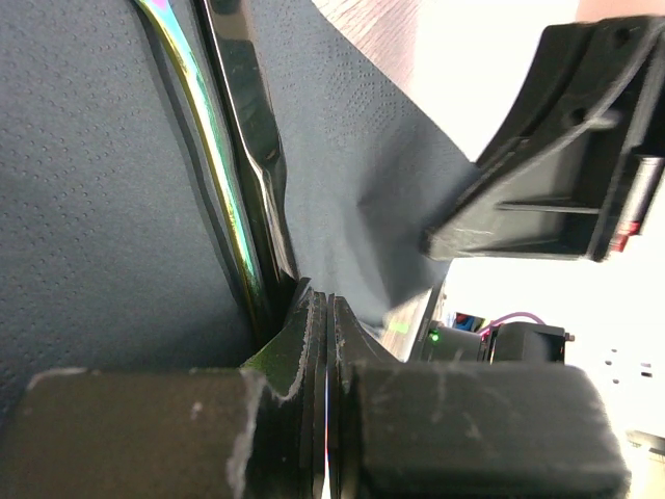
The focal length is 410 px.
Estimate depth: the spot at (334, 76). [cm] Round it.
About 15 centimetres.
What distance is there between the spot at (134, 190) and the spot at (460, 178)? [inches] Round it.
5 inches
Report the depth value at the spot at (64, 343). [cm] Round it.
It's about 8 centimetres away.
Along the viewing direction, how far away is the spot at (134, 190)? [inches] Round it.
3 inches from the camera.
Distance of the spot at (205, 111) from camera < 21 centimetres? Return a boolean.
True
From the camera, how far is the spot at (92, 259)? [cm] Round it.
Around 8 centimetres.
